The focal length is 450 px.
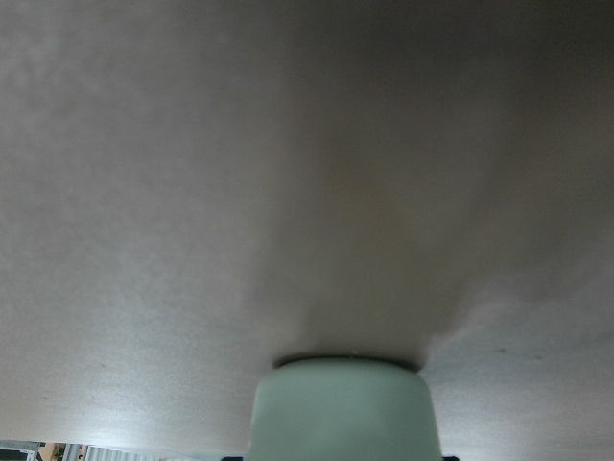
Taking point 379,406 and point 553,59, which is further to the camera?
point 379,406

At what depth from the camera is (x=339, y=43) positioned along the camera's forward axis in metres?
0.037

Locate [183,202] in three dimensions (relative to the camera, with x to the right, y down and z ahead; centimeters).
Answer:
(-1.7, -0.4, 6.0)

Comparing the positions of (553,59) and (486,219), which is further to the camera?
(486,219)

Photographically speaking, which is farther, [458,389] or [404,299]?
[458,389]

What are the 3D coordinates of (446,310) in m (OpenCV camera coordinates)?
(0.029, 0.016, 0.094)

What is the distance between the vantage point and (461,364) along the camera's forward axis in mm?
134

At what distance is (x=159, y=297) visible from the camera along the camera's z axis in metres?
0.094

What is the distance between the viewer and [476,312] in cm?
9.4

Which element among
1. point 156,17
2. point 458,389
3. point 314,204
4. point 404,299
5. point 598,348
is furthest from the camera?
point 458,389

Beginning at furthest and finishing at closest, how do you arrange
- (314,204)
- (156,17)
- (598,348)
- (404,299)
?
1. (598,348)
2. (404,299)
3. (314,204)
4. (156,17)

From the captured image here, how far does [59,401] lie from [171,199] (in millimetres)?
251

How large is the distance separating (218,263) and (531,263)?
52mm

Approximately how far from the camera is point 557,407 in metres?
0.197

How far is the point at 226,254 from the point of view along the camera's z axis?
7.4 centimetres

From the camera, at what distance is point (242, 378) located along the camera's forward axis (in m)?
0.170

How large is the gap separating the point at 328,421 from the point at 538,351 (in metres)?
0.058

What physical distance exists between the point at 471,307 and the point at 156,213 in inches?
2.52

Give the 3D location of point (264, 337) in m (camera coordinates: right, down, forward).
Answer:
(-0.011, 0.027, 0.117)

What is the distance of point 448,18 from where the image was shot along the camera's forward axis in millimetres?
35

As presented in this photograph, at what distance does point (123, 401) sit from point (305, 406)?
16.5 cm

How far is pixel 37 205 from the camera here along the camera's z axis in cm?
6.3

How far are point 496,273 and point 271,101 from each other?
52 mm
